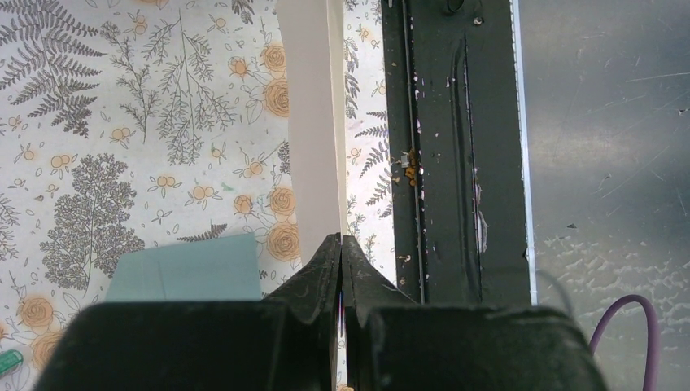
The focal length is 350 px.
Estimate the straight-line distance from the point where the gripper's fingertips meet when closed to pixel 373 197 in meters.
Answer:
0.225

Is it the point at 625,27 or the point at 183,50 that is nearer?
the point at 183,50

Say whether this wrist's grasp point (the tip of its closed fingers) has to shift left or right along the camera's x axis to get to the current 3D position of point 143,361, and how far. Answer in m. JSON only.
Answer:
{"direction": "left", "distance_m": 0.016}

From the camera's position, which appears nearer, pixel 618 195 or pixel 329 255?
pixel 329 255

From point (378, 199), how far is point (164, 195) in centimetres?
21.5

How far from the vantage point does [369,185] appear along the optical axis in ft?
1.216

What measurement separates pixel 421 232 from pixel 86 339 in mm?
367

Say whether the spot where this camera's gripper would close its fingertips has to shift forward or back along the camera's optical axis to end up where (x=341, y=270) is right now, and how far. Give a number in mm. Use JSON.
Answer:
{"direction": "back", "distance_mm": 46}

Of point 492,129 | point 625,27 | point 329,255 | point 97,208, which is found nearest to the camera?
point 329,255

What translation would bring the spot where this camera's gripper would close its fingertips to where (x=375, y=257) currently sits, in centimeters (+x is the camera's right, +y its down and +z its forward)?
(3.3, 4.2, 22.1)

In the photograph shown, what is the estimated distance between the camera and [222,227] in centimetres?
34.9

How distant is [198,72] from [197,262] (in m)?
0.188

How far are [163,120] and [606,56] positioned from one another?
503mm

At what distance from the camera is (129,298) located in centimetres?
32.8

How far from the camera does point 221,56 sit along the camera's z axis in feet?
1.151

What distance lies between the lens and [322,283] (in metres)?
0.091

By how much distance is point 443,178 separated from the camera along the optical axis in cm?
38.2

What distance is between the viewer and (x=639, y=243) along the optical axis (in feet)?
1.356

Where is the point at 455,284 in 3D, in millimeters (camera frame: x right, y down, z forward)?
(119, 93, 381)

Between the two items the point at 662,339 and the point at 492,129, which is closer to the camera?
the point at 492,129

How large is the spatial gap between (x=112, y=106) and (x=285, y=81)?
0.552 ft

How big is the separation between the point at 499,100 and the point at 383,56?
0.139 m

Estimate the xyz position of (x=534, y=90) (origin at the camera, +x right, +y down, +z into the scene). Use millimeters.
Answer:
(214, -125, 397)

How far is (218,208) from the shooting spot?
0.348 m

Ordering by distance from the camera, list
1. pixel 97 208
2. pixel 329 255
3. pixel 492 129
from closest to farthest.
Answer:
pixel 329 255
pixel 97 208
pixel 492 129

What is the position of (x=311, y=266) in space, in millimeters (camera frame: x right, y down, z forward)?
(-11, 20, 104)

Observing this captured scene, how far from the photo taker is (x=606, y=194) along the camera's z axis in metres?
0.408
